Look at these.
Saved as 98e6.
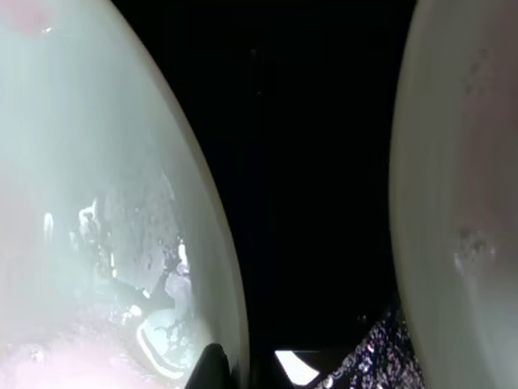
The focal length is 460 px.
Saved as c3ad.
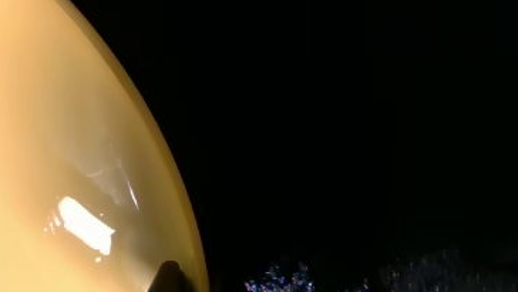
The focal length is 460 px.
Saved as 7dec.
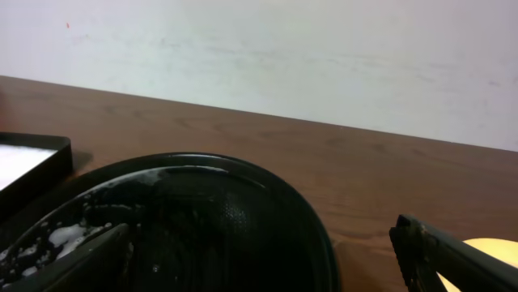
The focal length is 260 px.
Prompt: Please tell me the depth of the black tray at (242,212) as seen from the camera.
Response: 335mm

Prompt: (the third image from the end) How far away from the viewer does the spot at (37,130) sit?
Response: 96mm

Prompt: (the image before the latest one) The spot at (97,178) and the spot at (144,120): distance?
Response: 15mm

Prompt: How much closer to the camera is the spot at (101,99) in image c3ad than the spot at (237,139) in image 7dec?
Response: 434mm

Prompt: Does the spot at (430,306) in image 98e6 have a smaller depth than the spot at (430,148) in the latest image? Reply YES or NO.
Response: YES

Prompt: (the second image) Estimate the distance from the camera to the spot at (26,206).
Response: 90mm

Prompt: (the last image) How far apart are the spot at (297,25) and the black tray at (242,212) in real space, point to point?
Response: 388mm

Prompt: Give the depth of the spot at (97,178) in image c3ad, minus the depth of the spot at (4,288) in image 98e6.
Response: -21mm

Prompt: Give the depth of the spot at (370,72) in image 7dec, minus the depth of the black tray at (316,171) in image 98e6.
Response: 433mm

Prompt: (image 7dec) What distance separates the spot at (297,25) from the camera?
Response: 523mm

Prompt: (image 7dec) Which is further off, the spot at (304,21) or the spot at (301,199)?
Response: The spot at (304,21)

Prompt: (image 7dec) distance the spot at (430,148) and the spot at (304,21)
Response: 355mm

